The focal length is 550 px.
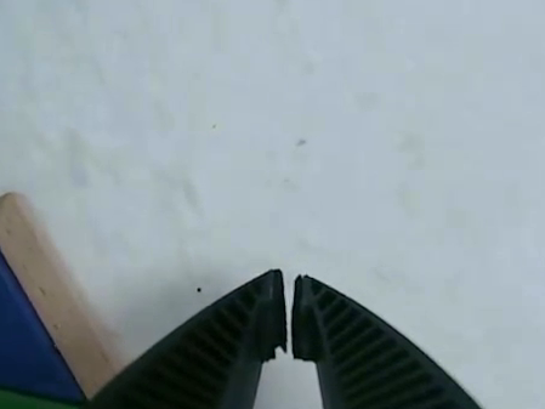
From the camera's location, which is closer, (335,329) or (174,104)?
(335,329)

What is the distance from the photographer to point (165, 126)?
15.5 cm

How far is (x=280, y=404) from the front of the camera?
5.79 inches

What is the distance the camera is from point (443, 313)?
0.494ft

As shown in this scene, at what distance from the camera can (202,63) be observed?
15.6 cm

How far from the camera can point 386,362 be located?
0.317 ft

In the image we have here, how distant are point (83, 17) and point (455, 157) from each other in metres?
0.111

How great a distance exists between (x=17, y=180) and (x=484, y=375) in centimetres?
13.8

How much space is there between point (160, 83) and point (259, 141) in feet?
0.104

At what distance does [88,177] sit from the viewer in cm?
15.2

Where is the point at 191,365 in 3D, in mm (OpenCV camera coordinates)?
(-14, 28, 99)

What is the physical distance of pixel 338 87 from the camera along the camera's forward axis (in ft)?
0.507

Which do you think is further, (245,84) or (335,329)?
(245,84)

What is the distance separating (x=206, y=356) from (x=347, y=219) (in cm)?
6.6

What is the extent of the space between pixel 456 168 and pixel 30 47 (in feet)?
0.402

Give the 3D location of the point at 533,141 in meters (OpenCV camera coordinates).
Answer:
(0.073, -0.018, 0.152)

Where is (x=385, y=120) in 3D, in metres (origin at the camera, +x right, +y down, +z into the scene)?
(0.032, -0.024, 0.154)

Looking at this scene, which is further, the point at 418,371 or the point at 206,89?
the point at 206,89

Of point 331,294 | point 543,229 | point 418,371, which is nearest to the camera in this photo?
point 418,371

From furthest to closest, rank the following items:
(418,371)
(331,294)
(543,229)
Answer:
(543,229) > (331,294) > (418,371)

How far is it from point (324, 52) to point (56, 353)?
0.355ft

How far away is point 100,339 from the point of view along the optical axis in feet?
0.493

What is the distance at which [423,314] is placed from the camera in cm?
15.1
